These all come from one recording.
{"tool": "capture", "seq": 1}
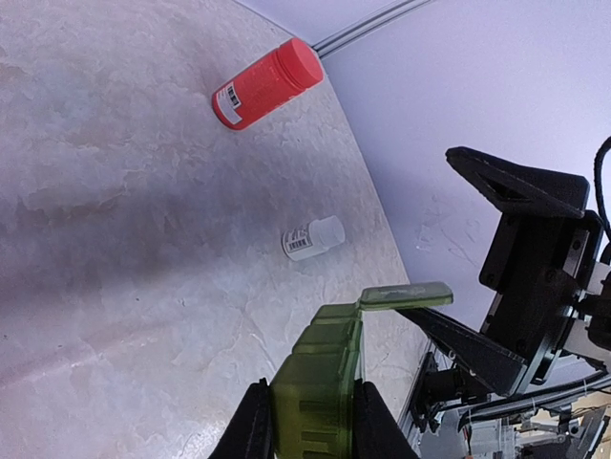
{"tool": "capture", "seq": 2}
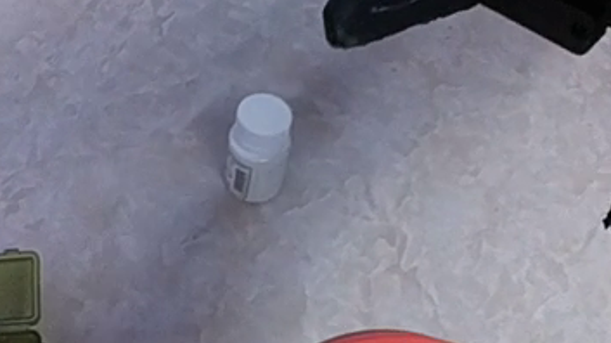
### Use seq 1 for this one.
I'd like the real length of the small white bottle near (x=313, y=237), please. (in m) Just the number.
0.064

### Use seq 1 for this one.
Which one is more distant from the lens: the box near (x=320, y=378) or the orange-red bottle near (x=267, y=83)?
orange-red bottle

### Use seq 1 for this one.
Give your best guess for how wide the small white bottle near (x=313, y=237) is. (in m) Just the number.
0.033

